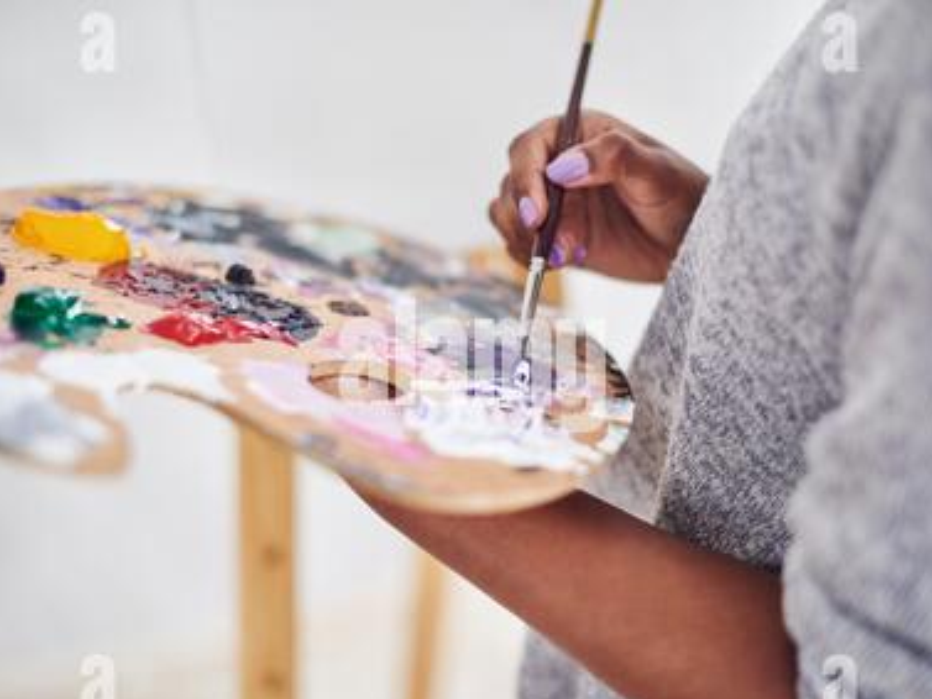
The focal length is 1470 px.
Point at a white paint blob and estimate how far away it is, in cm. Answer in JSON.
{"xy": [498, 433], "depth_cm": 59.8}
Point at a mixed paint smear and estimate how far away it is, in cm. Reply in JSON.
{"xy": [213, 300], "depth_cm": 67.5}
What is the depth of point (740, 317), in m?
0.61
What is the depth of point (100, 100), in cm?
97.6
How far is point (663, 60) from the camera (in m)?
0.96
